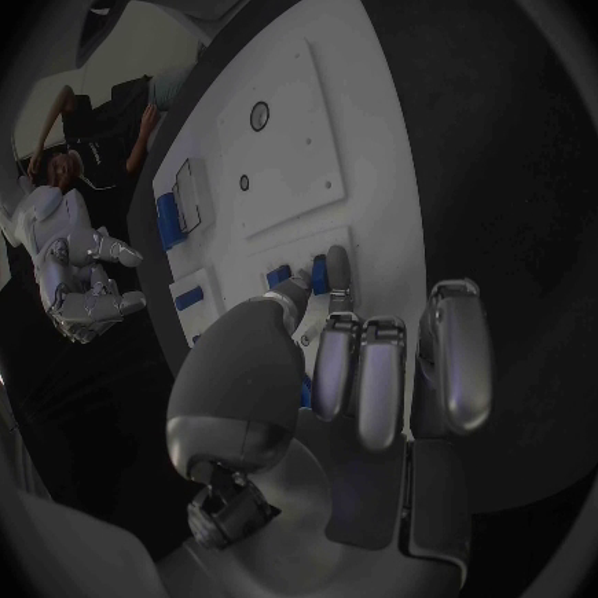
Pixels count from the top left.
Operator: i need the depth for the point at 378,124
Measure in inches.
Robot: 3.9
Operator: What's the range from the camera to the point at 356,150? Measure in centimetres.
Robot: 11.3
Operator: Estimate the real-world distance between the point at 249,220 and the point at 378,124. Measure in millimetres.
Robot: 128
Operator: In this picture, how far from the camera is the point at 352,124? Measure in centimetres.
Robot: 10.9
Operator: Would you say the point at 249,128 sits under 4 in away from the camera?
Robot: Nope.
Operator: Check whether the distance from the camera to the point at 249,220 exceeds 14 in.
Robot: Nope.
